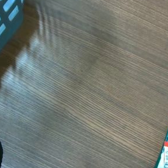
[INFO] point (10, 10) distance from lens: 24.8 cm.
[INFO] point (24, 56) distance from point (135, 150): 21.8 cm.
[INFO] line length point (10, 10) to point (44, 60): 8.4 cm.
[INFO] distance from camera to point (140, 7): 32.5 cm.
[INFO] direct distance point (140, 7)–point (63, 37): 14.5 cm.
